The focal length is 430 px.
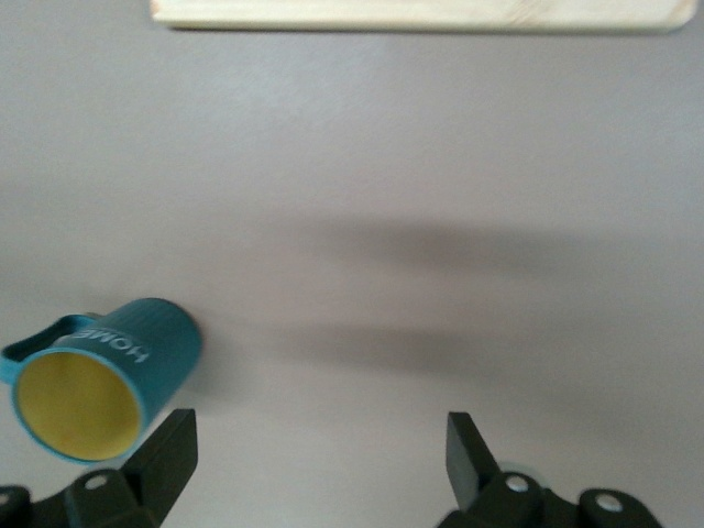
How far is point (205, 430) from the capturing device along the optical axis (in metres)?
0.367

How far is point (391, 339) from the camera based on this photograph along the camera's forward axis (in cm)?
33.5

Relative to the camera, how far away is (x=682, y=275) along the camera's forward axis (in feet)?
1.014

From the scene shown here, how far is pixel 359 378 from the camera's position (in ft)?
1.134

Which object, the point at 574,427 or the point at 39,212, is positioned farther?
the point at 574,427

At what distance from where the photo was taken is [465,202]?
0.304 metres

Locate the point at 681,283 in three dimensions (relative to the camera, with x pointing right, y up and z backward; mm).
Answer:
(241, -13, -311)

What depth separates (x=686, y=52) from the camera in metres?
0.271

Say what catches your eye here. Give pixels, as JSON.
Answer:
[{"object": "cup", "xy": [102, 381]}]

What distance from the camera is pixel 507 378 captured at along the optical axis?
0.339 m

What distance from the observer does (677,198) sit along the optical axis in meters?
0.295

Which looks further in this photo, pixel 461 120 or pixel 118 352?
pixel 461 120

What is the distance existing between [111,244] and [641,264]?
0.398 metres

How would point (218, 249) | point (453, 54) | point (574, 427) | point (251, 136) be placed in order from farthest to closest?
point (574, 427), point (218, 249), point (251, 136), point (453, 54)

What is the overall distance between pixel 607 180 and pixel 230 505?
1.356 ft

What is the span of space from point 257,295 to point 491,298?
7.02 inches

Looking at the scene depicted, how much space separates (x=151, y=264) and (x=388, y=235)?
0.185 m

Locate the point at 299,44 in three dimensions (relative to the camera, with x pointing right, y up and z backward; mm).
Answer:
(-37, 147, -281)
